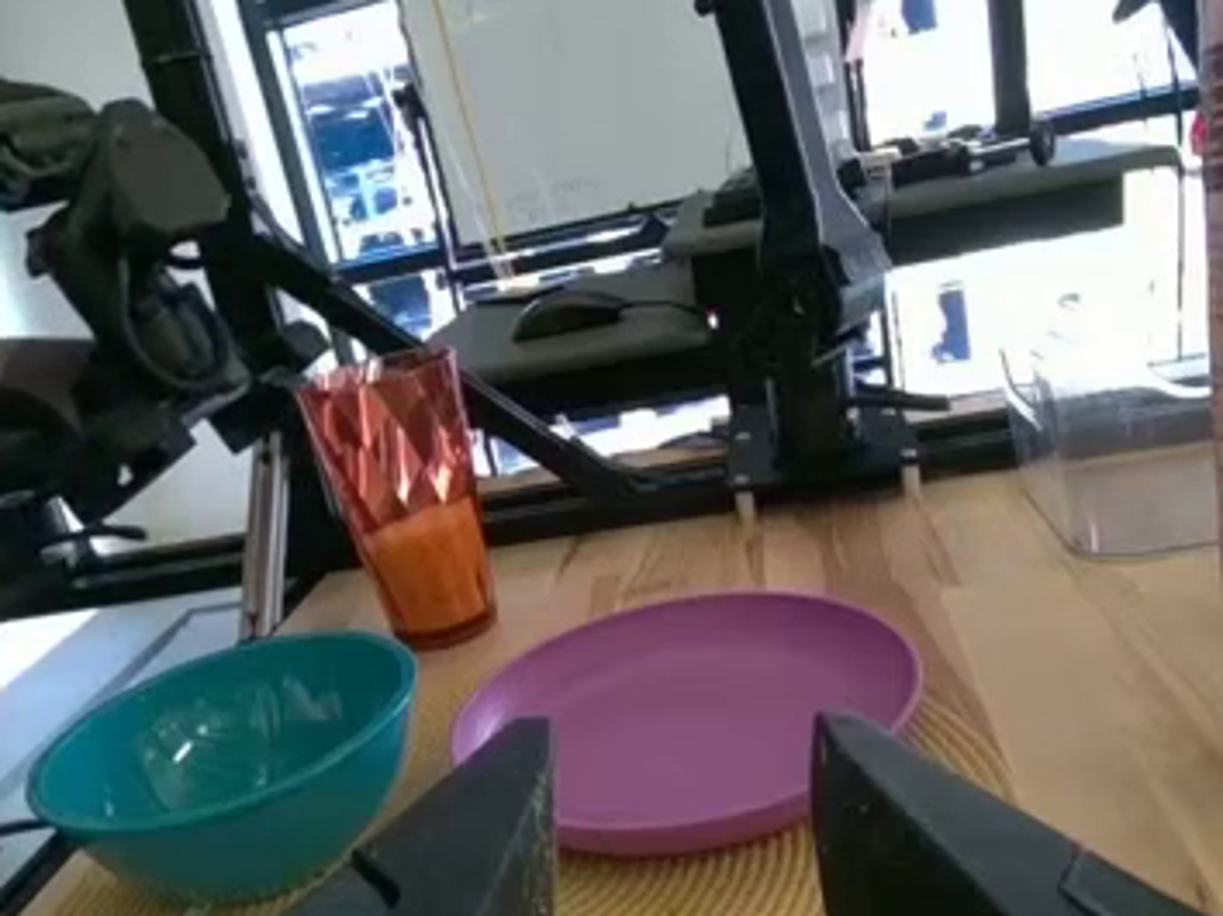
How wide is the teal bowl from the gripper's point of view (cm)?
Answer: ~12.3 centimeters.
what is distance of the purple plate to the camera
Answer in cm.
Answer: ~51.4 centimeters.
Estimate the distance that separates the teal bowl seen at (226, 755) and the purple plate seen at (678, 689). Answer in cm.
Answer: ~20.3 centimeters.
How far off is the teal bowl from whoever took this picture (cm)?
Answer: ~49.4 centimeters.
